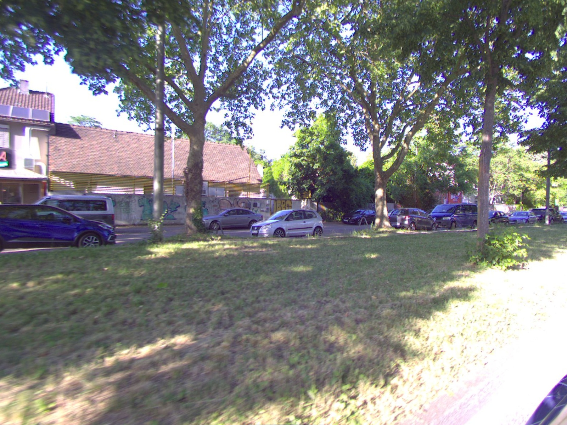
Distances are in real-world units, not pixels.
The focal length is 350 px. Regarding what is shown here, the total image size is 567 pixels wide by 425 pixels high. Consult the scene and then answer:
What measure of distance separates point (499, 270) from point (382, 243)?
4.15 metres

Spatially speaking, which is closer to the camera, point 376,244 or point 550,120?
point 376,244

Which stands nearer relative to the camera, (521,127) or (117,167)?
(521,127)

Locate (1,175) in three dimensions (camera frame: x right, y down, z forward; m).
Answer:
(-17.10, -2.17, 21.53)

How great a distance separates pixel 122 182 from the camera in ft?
82.5

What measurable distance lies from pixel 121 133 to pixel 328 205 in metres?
19.1

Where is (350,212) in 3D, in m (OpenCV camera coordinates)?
(6.16, 0.02, 32.17)

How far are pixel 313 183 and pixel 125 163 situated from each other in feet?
56.8

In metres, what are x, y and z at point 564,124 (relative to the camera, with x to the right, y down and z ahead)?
(12.16, -3.68, 15.06)

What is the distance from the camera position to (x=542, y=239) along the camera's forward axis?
14443mm

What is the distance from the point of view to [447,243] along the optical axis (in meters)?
11.8

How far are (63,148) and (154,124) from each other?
62.4ft

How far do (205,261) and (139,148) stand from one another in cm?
2294

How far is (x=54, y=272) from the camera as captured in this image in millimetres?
6164

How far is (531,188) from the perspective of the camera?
6296cm

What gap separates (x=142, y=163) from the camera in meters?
26.5

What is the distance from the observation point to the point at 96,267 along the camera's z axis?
671 centimetres

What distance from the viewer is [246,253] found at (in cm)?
844

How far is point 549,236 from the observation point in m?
16.4

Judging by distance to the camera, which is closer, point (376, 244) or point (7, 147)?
point (376, 244)

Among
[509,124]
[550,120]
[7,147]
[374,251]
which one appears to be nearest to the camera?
[374,251]

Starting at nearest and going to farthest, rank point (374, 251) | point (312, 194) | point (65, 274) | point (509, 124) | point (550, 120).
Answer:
point (65, 274) < point (374, 251) < point (550, 120) < point (509, 124) < point (312, 194)

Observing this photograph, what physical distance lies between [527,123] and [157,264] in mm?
20489
